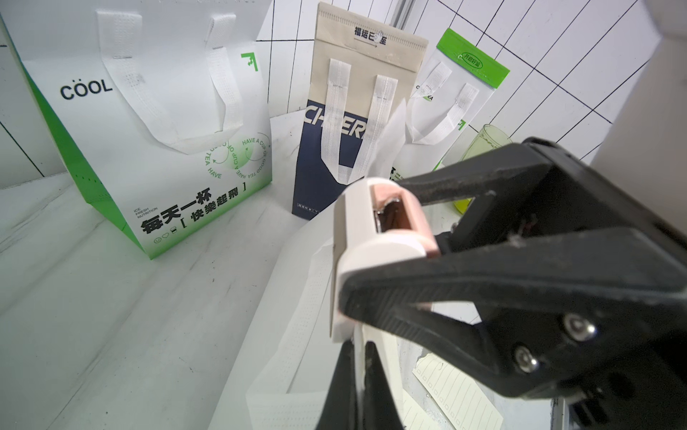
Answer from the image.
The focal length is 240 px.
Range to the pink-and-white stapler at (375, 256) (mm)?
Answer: Approx. 67 millimetres
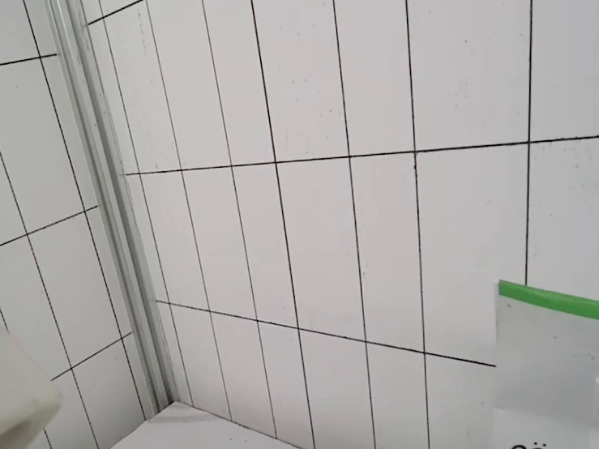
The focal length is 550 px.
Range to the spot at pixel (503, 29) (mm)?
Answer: Approx. 396 millimetres
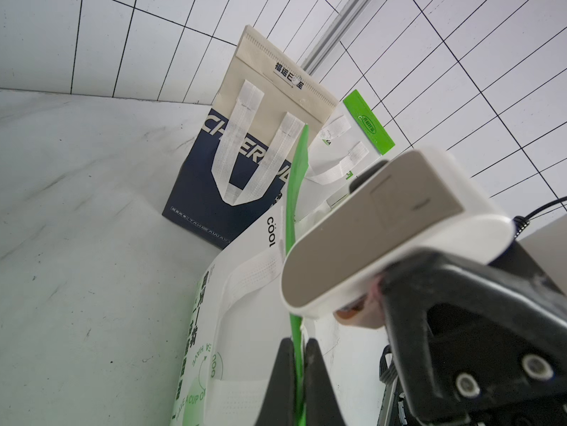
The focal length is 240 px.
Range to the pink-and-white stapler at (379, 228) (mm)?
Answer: Approx. 62 millimetres
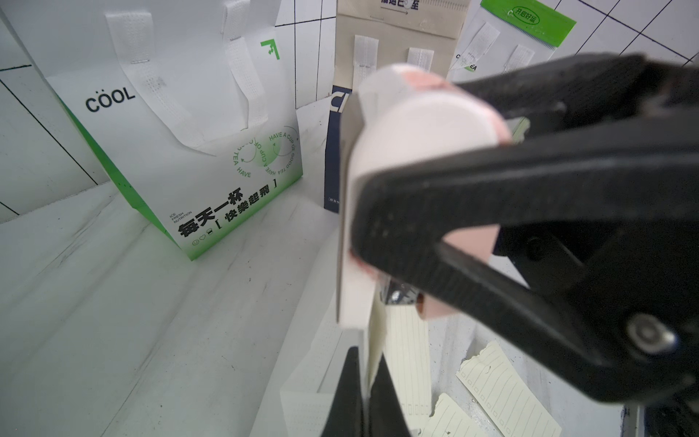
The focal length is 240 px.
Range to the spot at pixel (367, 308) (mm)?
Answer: Approx. 63 millimetres
